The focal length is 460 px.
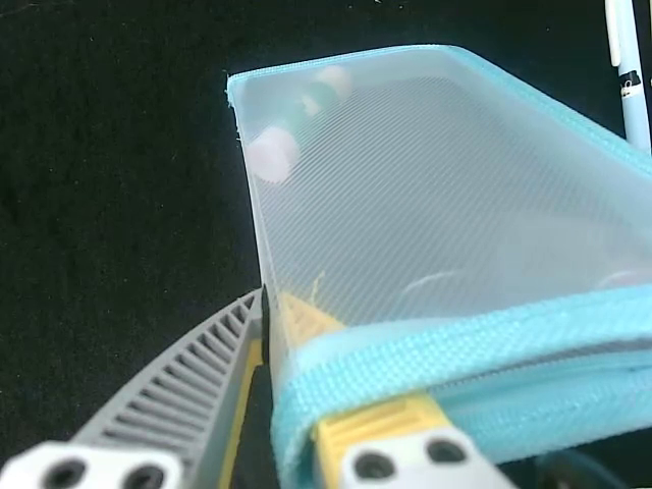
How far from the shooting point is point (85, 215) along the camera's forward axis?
25.7cm

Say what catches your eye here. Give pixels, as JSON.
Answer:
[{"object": "translucent turquoise-zipped pouch", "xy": [439, 214]}]

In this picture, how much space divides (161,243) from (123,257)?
0.86 inches

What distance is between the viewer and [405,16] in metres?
0.260

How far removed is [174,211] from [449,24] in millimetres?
186

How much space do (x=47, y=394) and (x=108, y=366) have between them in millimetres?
38

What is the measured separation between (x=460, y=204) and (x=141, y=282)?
0.175 meters

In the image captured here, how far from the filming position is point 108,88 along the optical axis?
0.838 ft

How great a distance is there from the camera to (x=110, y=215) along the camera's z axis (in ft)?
0.842

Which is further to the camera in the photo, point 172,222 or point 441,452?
point 172,222

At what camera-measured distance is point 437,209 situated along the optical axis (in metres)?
0.184

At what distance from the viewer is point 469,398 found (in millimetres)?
95

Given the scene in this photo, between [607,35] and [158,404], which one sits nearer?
[158,404]

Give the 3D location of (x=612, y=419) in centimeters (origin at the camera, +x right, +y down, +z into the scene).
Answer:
(6.1, 3.7, 9.5)

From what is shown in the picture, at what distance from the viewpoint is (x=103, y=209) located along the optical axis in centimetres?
25.7

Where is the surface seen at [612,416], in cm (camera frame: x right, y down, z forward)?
(6.1, 3.7, 9.5)

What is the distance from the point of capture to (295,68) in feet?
0.840
